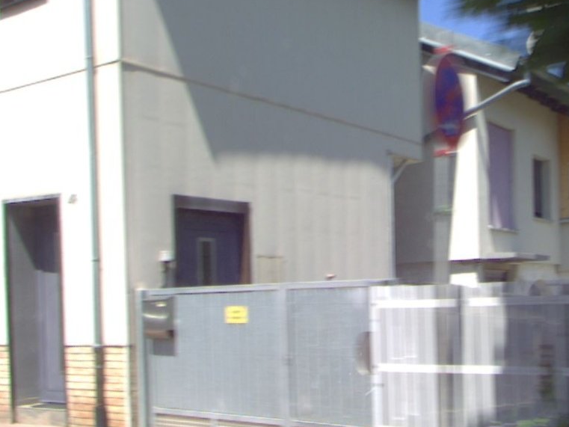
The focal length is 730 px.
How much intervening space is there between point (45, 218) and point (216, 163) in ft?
7.21

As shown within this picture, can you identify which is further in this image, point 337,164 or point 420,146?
point 420,146

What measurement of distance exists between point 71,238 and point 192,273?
134cm

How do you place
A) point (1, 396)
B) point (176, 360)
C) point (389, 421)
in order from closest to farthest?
point (389, 421)
point (176, 360)
point (1, 396)

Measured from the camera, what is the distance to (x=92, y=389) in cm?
812

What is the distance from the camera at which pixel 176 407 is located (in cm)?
758

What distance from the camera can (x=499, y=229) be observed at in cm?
1300

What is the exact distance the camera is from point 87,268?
8272 millimetres

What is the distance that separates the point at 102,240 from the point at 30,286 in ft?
5.47

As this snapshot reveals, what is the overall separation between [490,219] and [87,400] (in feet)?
25.2

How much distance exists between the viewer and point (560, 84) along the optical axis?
8.55ft

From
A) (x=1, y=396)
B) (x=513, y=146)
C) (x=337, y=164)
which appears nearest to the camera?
(x=1, y=396)

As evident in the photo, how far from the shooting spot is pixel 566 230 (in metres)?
15.4

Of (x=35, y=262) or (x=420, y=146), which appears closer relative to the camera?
(x=35, y=262)

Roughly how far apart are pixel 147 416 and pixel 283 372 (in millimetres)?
2010

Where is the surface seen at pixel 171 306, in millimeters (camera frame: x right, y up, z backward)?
(-1149, -936, -7684)

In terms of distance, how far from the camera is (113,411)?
7.89m

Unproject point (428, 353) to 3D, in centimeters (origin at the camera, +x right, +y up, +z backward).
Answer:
(101, -93, -500)

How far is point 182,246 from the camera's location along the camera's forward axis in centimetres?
859

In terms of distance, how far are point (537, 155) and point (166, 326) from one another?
969cm

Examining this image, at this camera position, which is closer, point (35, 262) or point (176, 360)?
point (176, 360)

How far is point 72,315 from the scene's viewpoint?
8.36 metres

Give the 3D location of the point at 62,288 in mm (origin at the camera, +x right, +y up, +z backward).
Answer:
(-2618, -881, -9080)
